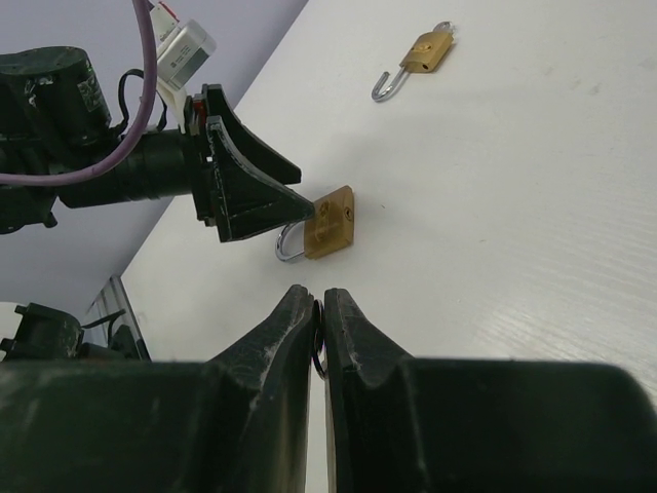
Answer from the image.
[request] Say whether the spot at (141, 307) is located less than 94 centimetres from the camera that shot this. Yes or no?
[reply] yes
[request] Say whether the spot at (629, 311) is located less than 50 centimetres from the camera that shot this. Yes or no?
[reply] yes
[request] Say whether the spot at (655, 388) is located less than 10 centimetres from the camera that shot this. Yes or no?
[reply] no
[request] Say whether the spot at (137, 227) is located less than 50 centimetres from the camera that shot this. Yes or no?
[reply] no
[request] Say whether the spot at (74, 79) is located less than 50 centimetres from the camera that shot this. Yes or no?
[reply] yes
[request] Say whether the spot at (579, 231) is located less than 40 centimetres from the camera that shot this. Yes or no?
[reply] yes
